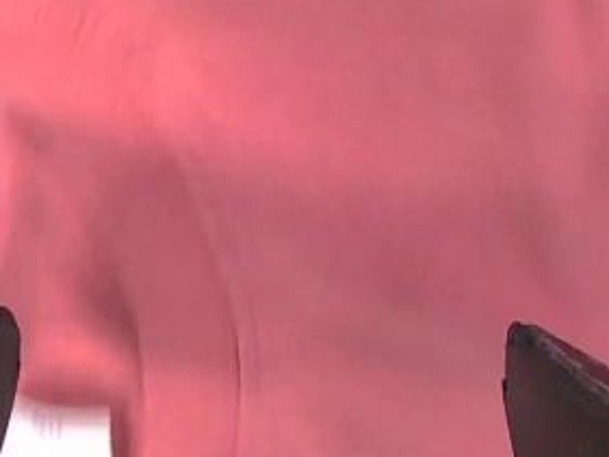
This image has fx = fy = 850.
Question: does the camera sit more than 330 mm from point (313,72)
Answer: No

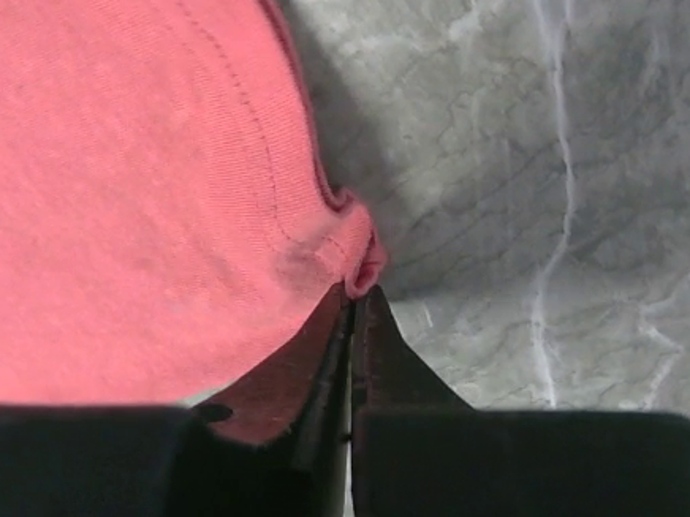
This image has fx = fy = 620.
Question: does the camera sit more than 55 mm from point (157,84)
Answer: Yes

